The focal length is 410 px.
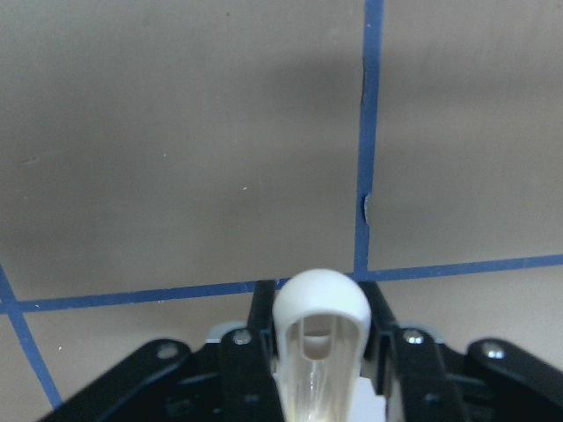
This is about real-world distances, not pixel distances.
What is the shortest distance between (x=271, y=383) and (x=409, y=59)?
200mm

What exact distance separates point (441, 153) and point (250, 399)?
21.3cm

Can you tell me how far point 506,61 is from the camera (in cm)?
23.3

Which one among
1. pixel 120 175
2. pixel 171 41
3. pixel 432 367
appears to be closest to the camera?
pixel 432 367

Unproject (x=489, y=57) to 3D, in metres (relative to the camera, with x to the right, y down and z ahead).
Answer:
(0.116, -0.087, 0.231)

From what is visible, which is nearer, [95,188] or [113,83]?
[113,83]

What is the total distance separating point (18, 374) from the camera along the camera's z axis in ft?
0.994

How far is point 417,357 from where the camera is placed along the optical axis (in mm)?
97

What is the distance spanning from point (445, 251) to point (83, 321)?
10.23 inches

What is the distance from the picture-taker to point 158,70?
222mm

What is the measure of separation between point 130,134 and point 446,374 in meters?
0.207

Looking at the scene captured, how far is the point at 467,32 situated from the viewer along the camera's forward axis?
0.225 metres

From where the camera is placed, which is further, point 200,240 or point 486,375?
point 200,240

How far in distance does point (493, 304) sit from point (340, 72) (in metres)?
0.210

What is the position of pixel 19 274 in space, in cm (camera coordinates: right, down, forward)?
(-17.7, 4.3, 27.0)

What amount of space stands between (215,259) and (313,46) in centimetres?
14.7

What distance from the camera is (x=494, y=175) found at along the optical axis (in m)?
0.263

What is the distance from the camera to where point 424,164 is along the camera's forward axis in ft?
0.839

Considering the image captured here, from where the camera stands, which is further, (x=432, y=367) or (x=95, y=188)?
(x=95, y=188)

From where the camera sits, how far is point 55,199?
24.8 centimetres

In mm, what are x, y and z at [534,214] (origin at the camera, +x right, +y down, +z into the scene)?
(171, 3, 278)

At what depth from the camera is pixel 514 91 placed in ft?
0.790

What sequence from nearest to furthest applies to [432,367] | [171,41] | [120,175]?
[432,367]
[171,41]
[120,175]
